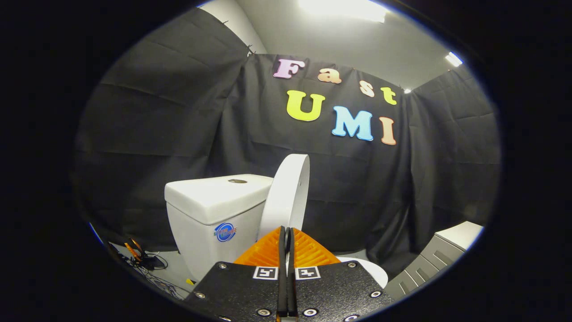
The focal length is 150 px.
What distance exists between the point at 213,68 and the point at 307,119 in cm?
90.1

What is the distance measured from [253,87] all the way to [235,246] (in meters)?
1.233

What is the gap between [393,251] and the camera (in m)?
0.741

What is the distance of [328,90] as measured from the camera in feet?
3.756

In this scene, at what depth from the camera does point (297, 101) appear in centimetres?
110.0

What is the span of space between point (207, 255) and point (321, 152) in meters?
0.998

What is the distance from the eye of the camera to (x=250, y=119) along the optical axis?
1.002m

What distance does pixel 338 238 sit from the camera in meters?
0.992

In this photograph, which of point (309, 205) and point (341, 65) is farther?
point (341, 65)

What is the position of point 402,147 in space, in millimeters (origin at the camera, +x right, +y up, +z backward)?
(1024, 204, -1034)

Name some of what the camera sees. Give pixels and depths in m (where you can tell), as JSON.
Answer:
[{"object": "white oval plastic toilet lid", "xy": [288, 192]}, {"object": "white ceramic tank", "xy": [209, 210], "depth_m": 0.164}, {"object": "bright light panel", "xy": [343, 8]}]

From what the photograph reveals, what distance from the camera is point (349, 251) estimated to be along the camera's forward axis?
100.0 cm

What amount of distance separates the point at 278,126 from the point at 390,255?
1.500m

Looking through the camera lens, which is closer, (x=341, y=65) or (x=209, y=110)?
(x=209, y=110)

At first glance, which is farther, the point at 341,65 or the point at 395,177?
the point at 341,65

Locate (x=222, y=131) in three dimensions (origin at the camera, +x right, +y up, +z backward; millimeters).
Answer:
(-487, 290, -947)

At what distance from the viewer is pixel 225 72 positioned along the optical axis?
2.861ft

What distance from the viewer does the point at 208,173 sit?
0.946 m
